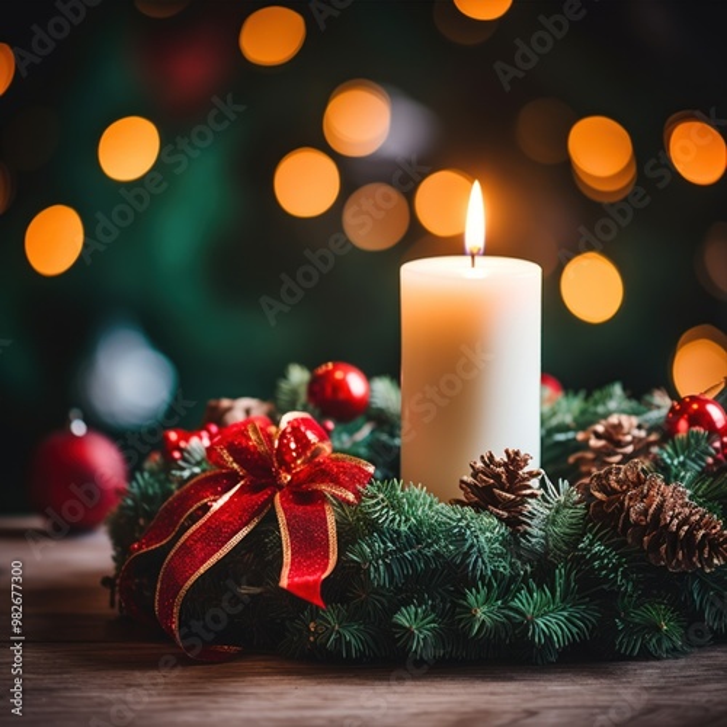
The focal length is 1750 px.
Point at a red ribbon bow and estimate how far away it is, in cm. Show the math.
Position in the image: (244, 505)
Edges: (125, 609), (332, 450)
Size in pixels = √((332 − 125)² + (609 − 450)²) = 261 px
Real size ≈ 12.3 cm
Depth = focal length × real size / size in pixels = 1750 × 12.3 / 261 = 82.5 cm
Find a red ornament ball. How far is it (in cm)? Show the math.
Position in the image: (76, 477)
Edges: (61, 535), (87, 429)
Size in pixels = √((87 − 61)² + (535 − 429)²) = 109 px
Real size ≈ 6.5 cm
Depth = focal length × real size / size in pixels = 1750 × 6.5 / 109 = 104.4 cm
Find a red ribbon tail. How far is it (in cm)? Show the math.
Position in the image: (204, 559)
Edges: (172, 637), (243, 483)
Size in pixels = √((243 − 172)² + (637 − 483)²) = 170 px
Real size ≈ 7.8 cm
Depth = focal length × real size / size in pixels = 1750 × 7.8 / 170 = 80.3 cm
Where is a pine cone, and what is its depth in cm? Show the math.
Position in the image: (612, 444)
Edges: (569, 461), (655, 434)
Size in pixels = √((655 − 569)² + (461 − 434)²) = 90 px
Real size ≈ 4.6 cm
Depth = focal length × real size / size in pixels = 1750 × 4.6 / 90 = 89.4 cm
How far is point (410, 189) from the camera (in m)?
1.243
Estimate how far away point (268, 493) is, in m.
0.826
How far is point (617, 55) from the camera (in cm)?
115.6
